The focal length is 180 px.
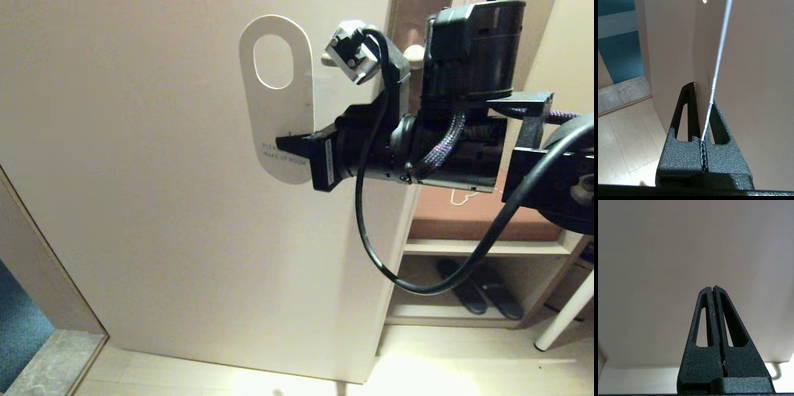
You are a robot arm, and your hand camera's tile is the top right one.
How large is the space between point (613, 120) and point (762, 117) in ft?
3.394

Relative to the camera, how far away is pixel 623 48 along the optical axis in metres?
1.587

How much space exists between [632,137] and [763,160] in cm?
89.0

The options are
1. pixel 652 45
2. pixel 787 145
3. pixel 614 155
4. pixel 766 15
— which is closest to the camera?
pixel 766 15

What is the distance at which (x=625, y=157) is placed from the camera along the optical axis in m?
0.969

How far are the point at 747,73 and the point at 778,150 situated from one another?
0.136m

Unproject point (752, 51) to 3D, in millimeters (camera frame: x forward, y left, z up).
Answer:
(284, -88, 72)

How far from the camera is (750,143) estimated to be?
1.181 ft

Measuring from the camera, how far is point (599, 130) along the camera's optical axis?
1.044 meters

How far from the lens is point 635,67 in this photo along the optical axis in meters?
1.447

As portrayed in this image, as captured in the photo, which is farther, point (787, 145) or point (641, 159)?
point (641, 159)

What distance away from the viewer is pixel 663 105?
0.940 meters

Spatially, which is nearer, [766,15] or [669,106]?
[766,15]

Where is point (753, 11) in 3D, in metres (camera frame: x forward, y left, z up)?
(0.260, -0.081, 0.124)

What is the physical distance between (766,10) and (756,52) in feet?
0.196

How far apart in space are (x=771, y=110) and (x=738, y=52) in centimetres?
11.2

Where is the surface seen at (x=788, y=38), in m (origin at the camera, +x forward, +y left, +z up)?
(0.228, -0.113, 0.073)

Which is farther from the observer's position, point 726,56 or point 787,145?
point 726,56

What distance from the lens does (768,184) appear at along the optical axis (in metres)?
0.348

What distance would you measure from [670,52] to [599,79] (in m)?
0.965

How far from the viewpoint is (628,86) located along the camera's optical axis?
1286mm

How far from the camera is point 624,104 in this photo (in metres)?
1.178

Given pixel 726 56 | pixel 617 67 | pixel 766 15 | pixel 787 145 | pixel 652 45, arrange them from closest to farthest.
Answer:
pixel 766 15, pixel 787 145, pixel 726 56, pixel 652 45, pixel 617 67
